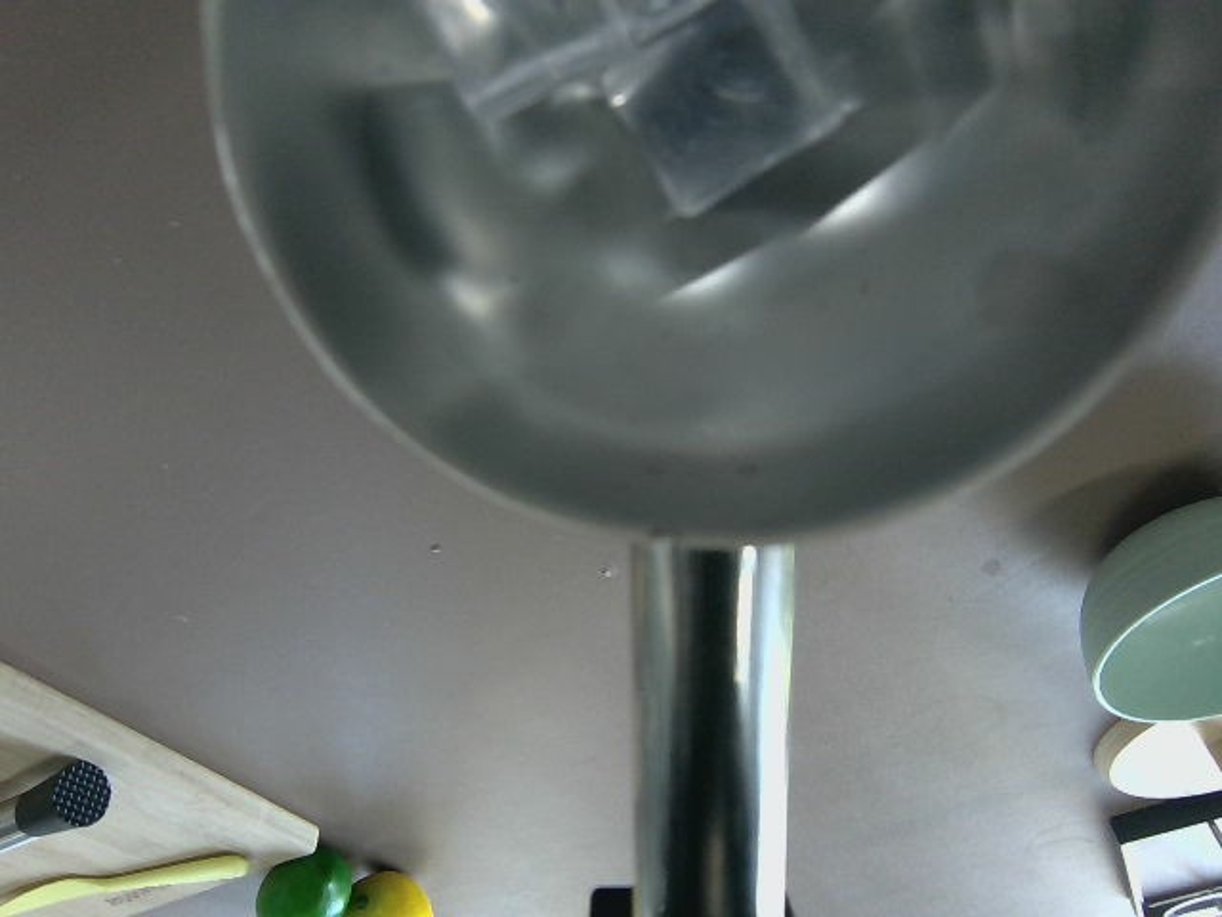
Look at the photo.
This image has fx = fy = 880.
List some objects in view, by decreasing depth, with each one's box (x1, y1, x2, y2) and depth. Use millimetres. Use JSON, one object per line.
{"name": "yellow plastic knife", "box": [0, 854, 250, 917], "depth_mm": 533}
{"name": "wooden cutting board", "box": [0, 663, 319, 917], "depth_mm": 490}
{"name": "light green cup", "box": [1081, 499, 1222, 722], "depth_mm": 364}

